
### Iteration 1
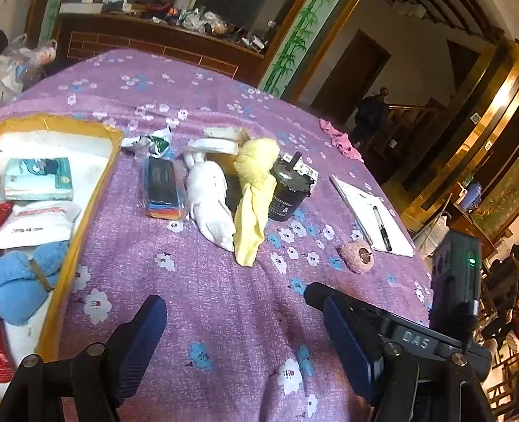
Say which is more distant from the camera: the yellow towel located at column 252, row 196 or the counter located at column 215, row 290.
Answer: The yellow towel.
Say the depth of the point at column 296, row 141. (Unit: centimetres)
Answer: Approx. 60.4 cm.
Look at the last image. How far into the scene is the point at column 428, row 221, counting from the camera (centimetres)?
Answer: Approx. 214.0 cm.
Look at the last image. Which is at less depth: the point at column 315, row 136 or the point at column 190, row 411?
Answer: The point at column 190, row 411.

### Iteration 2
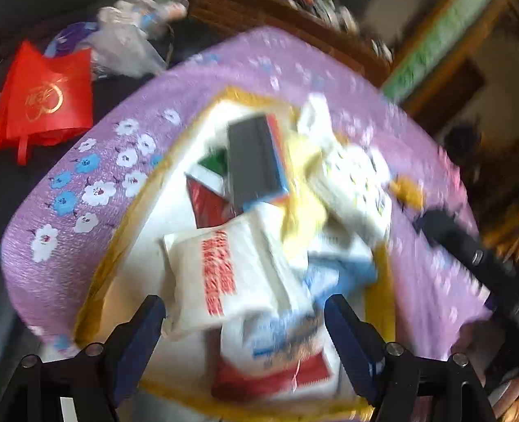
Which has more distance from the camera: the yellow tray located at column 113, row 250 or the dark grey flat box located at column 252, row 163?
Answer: The dark grey flat box.
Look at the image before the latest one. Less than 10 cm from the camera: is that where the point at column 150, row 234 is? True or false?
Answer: False.
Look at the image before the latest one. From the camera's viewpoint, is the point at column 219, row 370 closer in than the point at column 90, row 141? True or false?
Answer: True.
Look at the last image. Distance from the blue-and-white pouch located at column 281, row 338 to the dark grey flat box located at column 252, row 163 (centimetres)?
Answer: Approx. 11.0 cm.
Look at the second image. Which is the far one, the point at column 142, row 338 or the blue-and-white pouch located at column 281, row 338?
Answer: The blue-and-white pouch located at column 281, row 338.
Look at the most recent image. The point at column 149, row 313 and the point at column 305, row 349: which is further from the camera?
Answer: The point at column 305, row 349.
